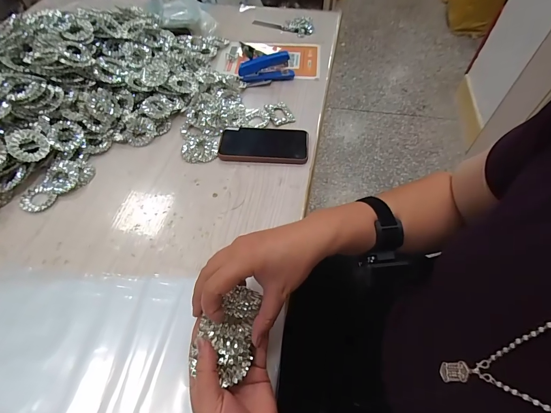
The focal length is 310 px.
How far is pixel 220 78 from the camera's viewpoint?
64.6 cm

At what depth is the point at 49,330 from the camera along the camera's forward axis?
1.279ft

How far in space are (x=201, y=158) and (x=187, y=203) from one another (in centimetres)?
9.3

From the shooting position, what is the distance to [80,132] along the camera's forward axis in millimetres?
547

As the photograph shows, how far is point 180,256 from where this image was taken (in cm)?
43.9

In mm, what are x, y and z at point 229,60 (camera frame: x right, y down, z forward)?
(-107, -340, 714)

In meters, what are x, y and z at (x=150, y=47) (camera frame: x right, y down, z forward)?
(-0.269, -0.345, 0.661)

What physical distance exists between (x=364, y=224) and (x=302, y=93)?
40.1 cm

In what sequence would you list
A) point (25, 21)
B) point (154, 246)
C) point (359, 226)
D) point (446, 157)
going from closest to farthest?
point (359, 226), point (154, 246), point (25, 21), point (446, 157)

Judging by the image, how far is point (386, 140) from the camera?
159.6 centimetres

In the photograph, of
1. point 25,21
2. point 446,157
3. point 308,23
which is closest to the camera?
point 25,21

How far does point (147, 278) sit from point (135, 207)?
0.421 ft

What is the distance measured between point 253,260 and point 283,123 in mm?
363

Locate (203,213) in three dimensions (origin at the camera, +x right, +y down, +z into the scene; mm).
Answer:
(-114, 11, 484)

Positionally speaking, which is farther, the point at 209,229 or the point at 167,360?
the point at 209,229

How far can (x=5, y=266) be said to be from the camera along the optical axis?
1.412 ft

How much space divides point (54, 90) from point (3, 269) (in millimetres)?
315

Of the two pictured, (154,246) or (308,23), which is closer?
(154,246)

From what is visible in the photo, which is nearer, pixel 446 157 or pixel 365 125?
pixel 446 157

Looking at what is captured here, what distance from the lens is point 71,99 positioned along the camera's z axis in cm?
55.2

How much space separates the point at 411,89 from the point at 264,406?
1.936 m

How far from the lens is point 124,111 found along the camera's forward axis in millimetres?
590

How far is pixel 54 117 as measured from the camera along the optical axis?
0.537m
